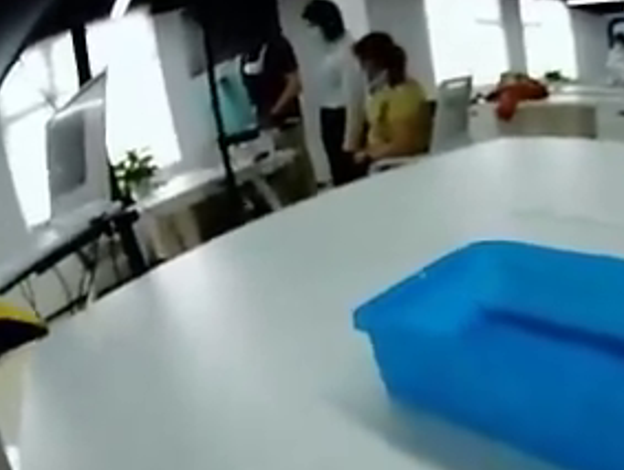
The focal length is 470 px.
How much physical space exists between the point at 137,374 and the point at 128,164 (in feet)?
9.611

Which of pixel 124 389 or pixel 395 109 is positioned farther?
pixel 395 109

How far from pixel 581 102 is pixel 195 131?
3488 millimetres

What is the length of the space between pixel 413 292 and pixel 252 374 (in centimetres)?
13.5

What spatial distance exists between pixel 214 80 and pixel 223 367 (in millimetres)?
1679

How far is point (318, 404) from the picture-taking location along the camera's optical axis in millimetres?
264

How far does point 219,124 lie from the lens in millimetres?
1861

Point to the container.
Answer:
(545, 343)

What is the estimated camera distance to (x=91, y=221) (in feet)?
2.365

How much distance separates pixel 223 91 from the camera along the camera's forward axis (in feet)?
6.030

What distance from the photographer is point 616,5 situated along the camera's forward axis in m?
4.708

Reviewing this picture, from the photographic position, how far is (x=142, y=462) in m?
0.263

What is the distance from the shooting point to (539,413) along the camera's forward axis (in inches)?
6.34

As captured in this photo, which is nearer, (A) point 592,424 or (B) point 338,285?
(A) point 592,424

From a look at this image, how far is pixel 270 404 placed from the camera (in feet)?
0.916

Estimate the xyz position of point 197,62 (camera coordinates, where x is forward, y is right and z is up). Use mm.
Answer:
(1917, -541, 756)

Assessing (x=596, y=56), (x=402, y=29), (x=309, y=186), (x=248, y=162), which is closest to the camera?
(x=248, y=162)

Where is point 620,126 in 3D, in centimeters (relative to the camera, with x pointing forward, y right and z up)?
(219.2, 166.3, 71.5)
